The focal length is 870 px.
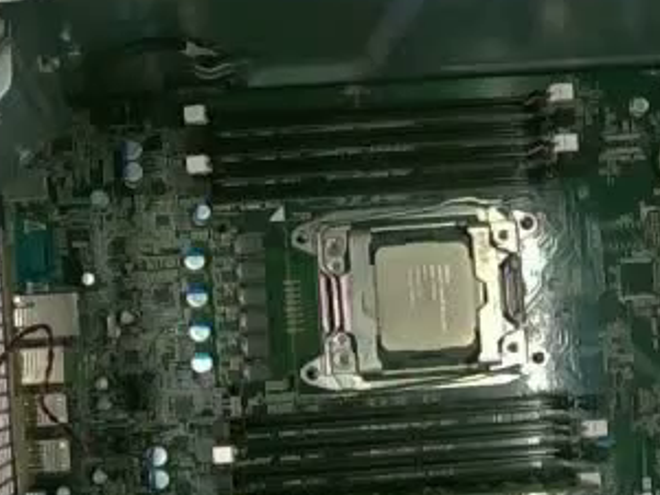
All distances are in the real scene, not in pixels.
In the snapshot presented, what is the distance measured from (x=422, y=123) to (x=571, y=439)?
143 mm

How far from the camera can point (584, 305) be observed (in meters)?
0.38

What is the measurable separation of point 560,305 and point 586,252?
25 mm

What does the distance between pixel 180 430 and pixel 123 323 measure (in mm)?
50

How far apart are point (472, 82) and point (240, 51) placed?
0.10 metres

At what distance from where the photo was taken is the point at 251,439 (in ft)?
1.14

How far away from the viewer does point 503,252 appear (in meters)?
0.37

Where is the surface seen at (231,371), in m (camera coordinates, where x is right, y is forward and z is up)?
(-0.040, 0.351, -0.051)

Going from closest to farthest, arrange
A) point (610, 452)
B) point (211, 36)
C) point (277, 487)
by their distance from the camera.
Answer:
point (211, 36), point (277, 487), point (610, 452)

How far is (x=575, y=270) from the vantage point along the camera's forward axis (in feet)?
1.25

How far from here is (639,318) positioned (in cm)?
38.1

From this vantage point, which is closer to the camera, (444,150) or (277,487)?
(277,487)

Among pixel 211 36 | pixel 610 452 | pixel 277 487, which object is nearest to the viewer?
pixel 211 36

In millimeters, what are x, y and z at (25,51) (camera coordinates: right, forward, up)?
(-85, 239, 55)

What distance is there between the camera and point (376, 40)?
0.33m

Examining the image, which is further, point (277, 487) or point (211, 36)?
point (277, 487)

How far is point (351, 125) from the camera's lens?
0.37m

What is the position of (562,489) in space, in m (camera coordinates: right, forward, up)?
(0.094, 0.363, -0.100)

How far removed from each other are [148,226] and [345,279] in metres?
0.08

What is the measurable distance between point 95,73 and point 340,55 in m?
0.09

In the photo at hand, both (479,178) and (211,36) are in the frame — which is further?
(479,178)

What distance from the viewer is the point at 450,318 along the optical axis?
1.184 feet

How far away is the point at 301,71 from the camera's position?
363 millimetres
